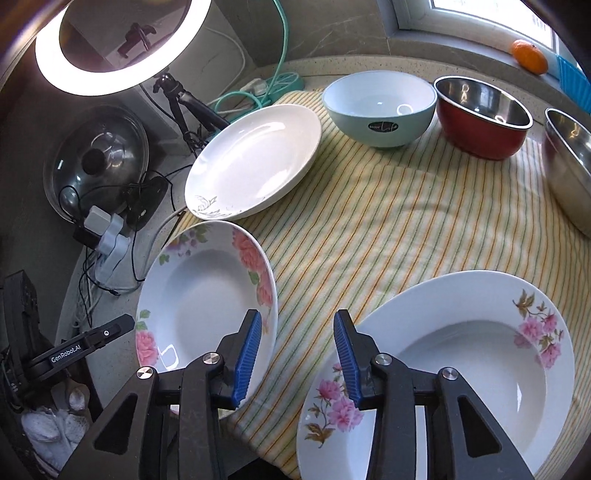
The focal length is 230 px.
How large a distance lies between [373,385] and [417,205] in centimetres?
14.9

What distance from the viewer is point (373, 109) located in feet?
0.627

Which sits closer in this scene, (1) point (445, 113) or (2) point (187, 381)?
(2) point (187, 381)

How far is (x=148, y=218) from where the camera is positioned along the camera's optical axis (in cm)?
38.6

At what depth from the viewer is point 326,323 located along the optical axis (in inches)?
6.28

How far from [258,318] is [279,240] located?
107 millimetres

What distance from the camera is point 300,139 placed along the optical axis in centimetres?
23.4

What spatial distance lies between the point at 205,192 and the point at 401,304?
24.9 cm

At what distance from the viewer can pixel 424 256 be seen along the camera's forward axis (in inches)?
5.90

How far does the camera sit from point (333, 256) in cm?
17.9

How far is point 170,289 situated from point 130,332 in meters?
0.169

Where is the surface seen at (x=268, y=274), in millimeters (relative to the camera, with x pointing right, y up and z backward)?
(-19, -12, -154)

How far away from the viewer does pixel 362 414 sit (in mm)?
110

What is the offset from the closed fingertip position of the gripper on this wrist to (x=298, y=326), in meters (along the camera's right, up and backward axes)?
(0.000, -0.016, -0.037)

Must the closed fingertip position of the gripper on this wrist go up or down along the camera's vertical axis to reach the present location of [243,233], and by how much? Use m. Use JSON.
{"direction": "up", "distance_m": 0.054}

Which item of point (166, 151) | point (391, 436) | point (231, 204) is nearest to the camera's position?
point (391, 436)

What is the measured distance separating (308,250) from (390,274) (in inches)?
2.75

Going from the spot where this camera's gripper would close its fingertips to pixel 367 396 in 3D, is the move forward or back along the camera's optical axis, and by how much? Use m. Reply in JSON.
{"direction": "back", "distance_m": 0.067}

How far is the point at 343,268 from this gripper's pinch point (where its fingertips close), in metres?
0.061

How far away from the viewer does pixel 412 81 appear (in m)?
0.157

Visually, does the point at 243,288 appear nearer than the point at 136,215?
Yes

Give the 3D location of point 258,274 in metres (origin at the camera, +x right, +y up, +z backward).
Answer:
(-0.029, -0.014, -0.166)

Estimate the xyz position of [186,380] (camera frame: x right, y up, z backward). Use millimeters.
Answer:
(-37, -41, -62)

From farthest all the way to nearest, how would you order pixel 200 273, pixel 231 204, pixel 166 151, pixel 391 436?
1. pixel 166 151
2. pixel 231 204
3. pixel 200 273
4. pixel 391 436

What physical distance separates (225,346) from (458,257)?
16.2 centimetres

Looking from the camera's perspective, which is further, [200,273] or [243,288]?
[200,273]

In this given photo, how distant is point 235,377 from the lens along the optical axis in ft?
0.226
